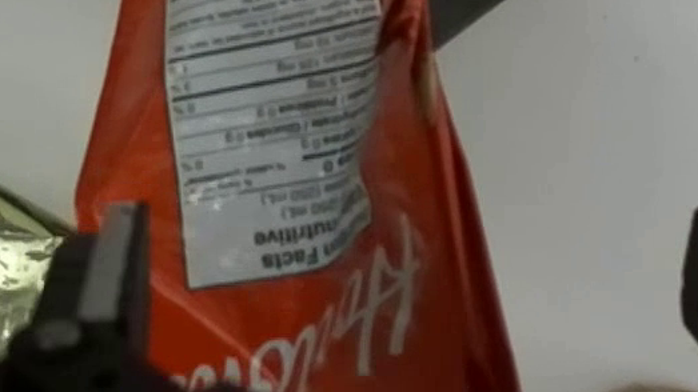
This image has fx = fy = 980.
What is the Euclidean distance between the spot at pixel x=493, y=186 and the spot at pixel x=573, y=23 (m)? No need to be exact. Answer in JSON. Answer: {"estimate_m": 0.08}
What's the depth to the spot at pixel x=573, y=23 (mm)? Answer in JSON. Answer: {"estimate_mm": 262}
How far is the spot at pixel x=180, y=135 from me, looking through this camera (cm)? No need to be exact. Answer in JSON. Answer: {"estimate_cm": 20}
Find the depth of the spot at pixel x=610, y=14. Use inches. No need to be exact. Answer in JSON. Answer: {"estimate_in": 10}
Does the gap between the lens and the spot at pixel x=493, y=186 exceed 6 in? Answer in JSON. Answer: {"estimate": true}
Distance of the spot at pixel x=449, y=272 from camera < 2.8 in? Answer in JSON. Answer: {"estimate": false}
